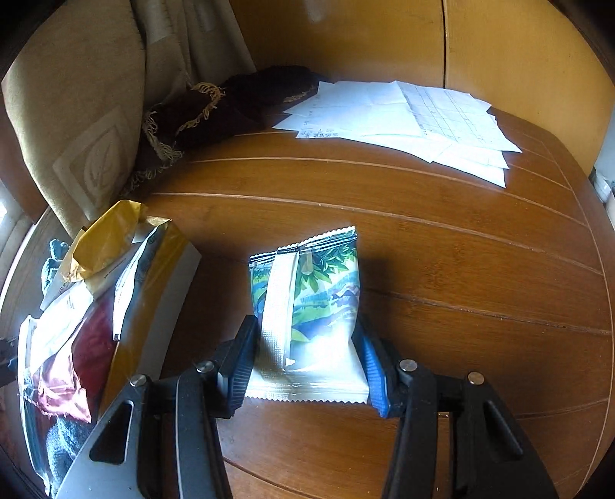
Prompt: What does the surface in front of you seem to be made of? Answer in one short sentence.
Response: It seems to be made of brown wood.

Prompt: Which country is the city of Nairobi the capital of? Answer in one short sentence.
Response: Nairobi is the capital of Kenya.

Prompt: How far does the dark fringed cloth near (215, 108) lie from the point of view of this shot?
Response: About 28.9 centimeters

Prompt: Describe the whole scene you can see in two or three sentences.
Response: A shiny packet with a blue and green design stands between my dark gripper fingers on a brown wooden surface. To the left is an open box filled with packets and some bluish fabric, with a beige cloth and a dark fringed one behind it. Some white papers lie toward the back, near a wooden panel.

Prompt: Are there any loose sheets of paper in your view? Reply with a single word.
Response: Yes

